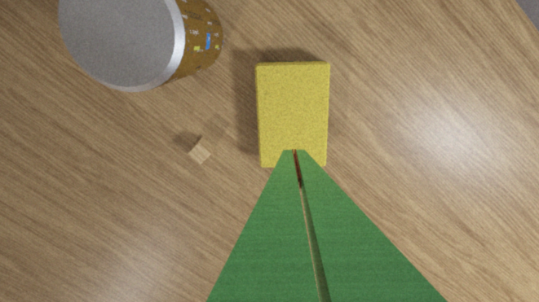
Which direction along each gripper axis, and how far, to get the fingertips on the can?
[A] right by 9.2 centimetres, up by 7.9 centimetres and back by 0.6 centimetres
[B] left by 9.2 centimetres, up by 7.9 centimetres and back by 0.6 centimetres
[C] right by 9.2 centimetres, down by 7.9 centimetres and back by 0.6 centimetres
[D] left by 9.2 centimetres, down by 7.9 centimetres and back by 0.6 centimetres
Answer:
B
left/right + up/down from the gripper axis to the point at (506, 40)
[A] right by 21.8 centimetres and up by 8.0 centimetres
[B] left by 21.8 centimetres and up by 8.0 centimetres
[C] right by 21.8 centimetres and down by 8.0 centimetres
[D] left by 21.8 centimetres and down by 8.0 centimetres
Answer:
A
Which is nearer the gripper: the cube seen at (201, 151), or the sponge seen at (292, 108)?
[A] the cube
[B] the sponge
Answer:
B
sideways move needed to align with the point at (263, 133)?
[A] left by 2.5 centimetres
[B] right by 2.5 centimetres
Answer:
A
Forward distance along the gripper's axis, fingertips to the point at (263, 133)?
[A] 13.9 centimetres
[B] 5.2 centimetres
[C] 3.2 centimetres
[D] 8.5 centimetres
Answer:
D
What is the depth gap between the gripper fingertips and the point at (506, 40), along the approach direction only?
[A] 21.9 centimetres
[B] 2.1 centimetres
[C] 4.5 centimetres
[D] 10.0 centimetres
Answer:
D
